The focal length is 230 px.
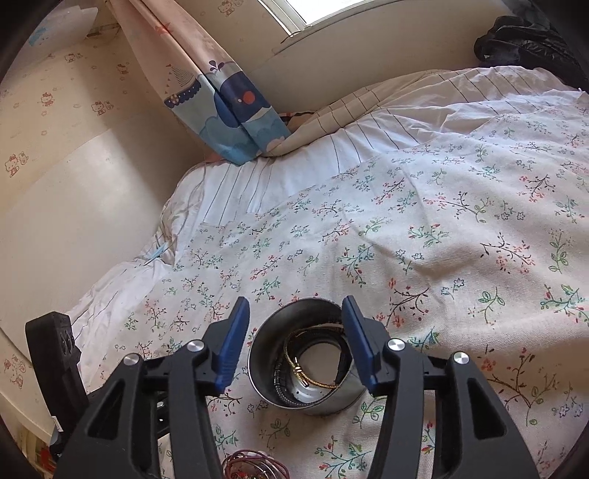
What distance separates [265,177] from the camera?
0.74 metres

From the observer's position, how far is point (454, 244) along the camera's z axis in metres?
0.16

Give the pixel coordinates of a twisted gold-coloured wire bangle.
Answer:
(308, 380)

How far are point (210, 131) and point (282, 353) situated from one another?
0.89 m

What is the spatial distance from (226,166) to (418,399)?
89.3 centimetres

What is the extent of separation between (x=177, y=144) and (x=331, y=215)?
3.536 ft

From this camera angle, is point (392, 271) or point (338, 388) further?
point (392, 271)

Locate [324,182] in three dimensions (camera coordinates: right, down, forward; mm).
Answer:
(61, -138, 471)

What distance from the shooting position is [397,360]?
65 mm

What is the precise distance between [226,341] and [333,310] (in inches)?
4.77

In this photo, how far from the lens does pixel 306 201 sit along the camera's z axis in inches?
17.49

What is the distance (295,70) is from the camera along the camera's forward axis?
75.0cm

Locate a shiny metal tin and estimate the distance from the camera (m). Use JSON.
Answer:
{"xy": [304, 354], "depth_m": 0.204}

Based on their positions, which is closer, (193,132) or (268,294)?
(268,294)

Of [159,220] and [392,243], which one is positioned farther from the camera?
[159,220]

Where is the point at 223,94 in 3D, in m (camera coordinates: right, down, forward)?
(-0.289, -0.611, 0.723)

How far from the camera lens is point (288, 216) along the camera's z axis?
434 millimetres

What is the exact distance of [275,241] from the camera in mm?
395

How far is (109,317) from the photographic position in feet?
1.21

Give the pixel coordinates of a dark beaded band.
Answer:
(279, 383)
